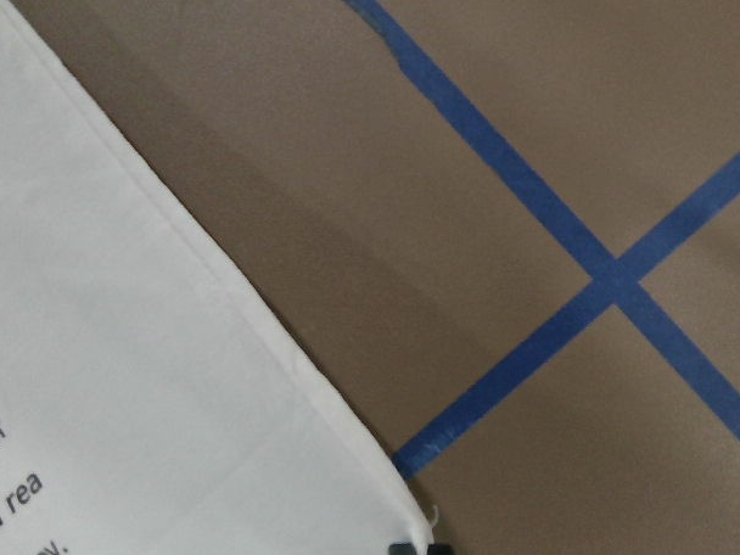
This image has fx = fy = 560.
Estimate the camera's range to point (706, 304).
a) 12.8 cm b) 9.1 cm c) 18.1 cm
c)
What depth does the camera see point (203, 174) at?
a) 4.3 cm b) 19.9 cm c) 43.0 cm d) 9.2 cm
b)
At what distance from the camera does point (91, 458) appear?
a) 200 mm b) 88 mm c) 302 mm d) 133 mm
a)
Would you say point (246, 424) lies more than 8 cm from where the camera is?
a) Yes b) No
a)
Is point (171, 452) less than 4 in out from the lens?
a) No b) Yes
a)
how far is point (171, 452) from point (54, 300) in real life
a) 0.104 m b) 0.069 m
b)
